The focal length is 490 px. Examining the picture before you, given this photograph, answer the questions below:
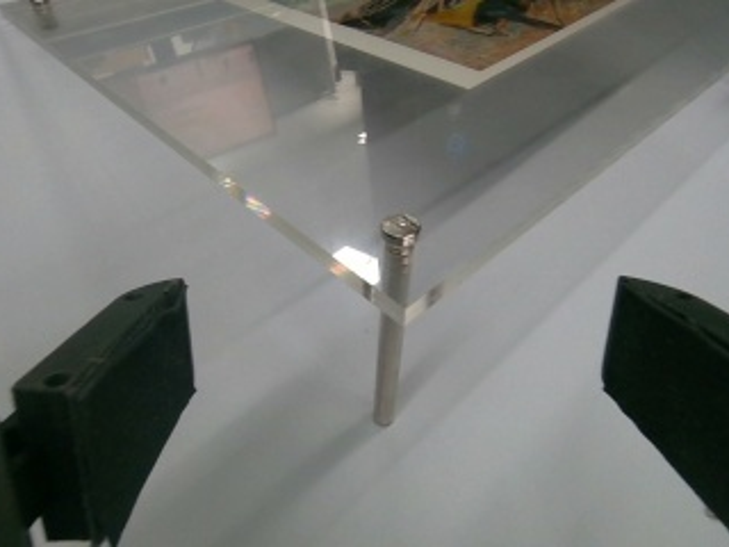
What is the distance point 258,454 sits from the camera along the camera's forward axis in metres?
0.132

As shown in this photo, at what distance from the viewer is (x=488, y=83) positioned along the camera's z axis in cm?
16.3

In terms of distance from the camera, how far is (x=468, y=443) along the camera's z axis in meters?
0.144

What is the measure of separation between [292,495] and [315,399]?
0.027 meters

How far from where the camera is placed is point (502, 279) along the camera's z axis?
182 mm

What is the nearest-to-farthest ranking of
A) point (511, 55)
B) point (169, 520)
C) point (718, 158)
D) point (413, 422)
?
point (169, 520) → point (413, 422) → point (511, 55) → point (718, 158)

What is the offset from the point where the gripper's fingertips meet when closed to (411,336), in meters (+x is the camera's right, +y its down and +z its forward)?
(0.010, 0.014, 0.049)

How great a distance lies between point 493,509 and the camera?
0.134m

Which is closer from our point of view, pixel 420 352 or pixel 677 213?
pixel 420 352

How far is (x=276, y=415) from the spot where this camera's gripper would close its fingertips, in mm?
53

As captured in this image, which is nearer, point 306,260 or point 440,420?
point 440,420

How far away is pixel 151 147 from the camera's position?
0.191m

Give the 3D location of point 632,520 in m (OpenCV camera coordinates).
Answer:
(0.074, 0.068, 0.139)

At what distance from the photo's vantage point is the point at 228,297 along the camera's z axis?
0.158m

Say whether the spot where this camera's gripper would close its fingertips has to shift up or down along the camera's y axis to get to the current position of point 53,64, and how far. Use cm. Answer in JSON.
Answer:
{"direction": "up", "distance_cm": 9.8}

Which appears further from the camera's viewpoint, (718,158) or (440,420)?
(718,158)

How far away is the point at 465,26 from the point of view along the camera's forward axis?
18.6 cm

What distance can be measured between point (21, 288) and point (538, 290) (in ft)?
0.567

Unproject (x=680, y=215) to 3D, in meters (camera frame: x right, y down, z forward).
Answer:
(0.137, -0.025, 0.220)

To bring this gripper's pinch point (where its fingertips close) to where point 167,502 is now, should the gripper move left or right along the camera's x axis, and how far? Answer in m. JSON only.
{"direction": "left", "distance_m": 0.055}

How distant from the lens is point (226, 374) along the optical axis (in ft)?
0.471

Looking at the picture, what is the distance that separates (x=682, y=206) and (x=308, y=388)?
0.187m

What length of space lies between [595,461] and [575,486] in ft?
0.036

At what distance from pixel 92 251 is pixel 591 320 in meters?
0.173

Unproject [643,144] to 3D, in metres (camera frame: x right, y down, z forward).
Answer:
(0.137, -0.064, 0.248)

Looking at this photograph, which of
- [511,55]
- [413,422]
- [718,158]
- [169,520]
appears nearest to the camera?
[169,520]
